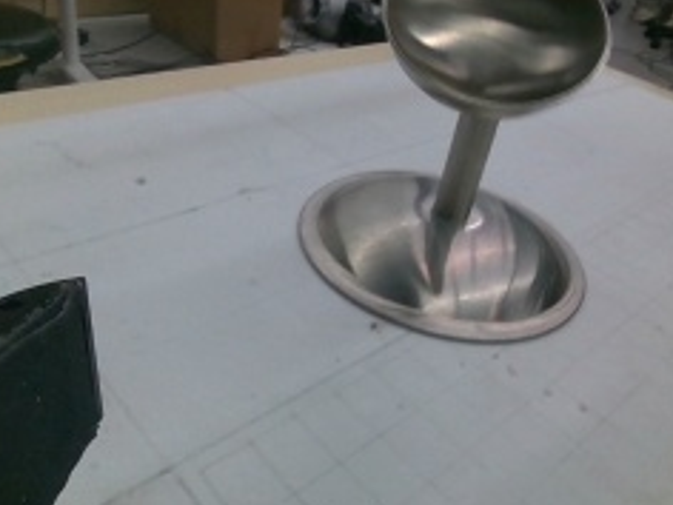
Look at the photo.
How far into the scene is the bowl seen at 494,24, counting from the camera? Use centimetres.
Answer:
25.6
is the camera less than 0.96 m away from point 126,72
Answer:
no
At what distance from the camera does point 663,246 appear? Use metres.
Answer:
0.362
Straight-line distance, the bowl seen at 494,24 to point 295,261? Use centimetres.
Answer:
13.4
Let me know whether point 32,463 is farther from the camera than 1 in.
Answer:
yes
